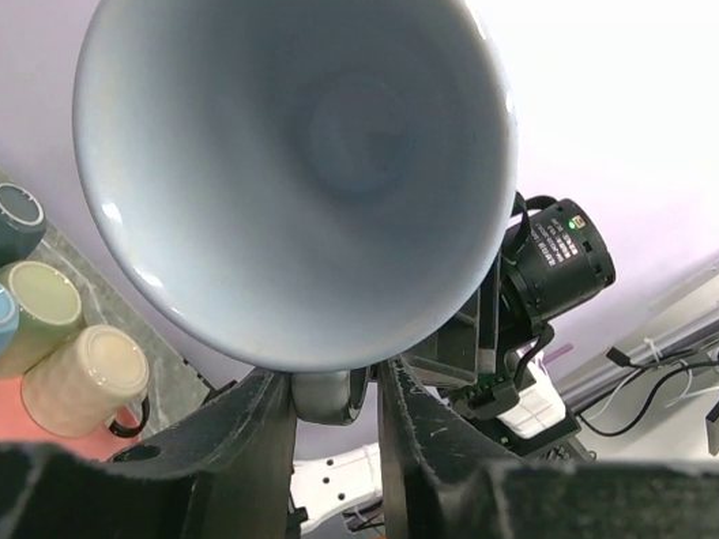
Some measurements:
The z-distance from the camera to the spot at (395, 423) is 9.2 cm.
The actual distance between the spot at (557, 281) and the spot at (154, 149) is close to 22.9 cm.
The spot at (557, 281) has a depth from the camera of 28.4 cm.
The z-distance from the camera to the spot at (224, 317) is 11.1 cm.
From the viewpoint of this photo, the spot at (72, 358) is 49.3 cm away.
The photo places the spot at (154, 149) at a depth of 11.3 cm.
Seen from the camera, the spot at (63, 238) lies at a depth of 70.5 cm.
